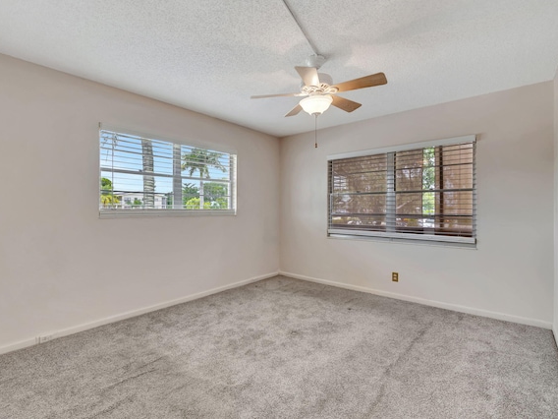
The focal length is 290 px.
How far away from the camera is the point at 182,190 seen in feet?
12.1

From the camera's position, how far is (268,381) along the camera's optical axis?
2.04 metres

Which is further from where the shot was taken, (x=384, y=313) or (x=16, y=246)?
(x=384, y=313)

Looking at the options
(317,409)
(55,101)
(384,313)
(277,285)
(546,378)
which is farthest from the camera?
(277,285)

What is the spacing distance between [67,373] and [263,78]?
291cm

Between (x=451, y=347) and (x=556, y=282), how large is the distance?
1211 millimetres

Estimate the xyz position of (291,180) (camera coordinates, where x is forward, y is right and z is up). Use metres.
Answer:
(5.03, 0.20, 0.50)

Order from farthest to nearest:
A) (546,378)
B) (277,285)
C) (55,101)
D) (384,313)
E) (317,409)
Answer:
(277,285)
(384,313)
(55,101)
(546,378)
(317,409)

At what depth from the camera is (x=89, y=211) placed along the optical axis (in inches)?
112

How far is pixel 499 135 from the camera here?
3215 millimetres

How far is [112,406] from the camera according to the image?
5.69 feet

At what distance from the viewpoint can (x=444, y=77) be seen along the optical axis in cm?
285

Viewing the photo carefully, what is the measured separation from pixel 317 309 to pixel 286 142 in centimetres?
288

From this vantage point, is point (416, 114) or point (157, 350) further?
point (416, 114)

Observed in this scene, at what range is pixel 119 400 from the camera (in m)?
1.79

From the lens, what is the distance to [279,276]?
5015 mm

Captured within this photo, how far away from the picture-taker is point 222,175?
4227mm

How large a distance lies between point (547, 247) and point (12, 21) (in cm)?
487

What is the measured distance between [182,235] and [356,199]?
252cm

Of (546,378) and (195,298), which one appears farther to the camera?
(195,298)

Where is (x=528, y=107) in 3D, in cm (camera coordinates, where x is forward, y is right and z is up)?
(306, 253, 104)

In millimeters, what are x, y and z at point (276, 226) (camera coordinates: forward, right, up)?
(5130, -53, -303)

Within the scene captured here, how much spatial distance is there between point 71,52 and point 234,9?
1491mm
